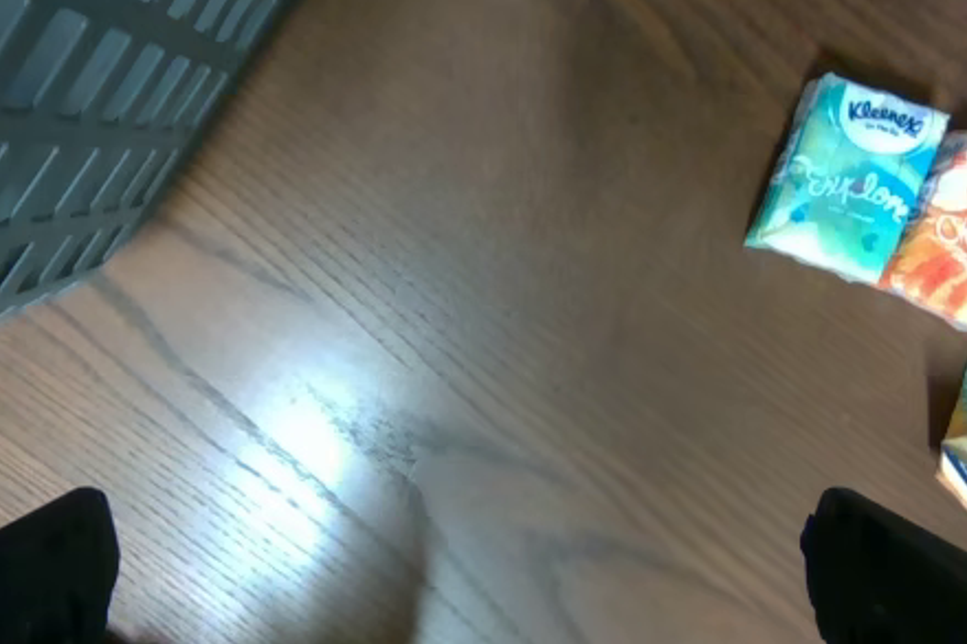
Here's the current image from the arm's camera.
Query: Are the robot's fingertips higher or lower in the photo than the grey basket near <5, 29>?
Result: lower
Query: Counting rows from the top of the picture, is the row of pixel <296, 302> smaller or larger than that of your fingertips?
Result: smaller
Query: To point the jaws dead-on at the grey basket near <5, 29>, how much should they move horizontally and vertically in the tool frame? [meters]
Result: 0.095 left, 0.054 up
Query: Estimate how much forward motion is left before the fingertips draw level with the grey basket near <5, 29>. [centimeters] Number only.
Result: 8.9
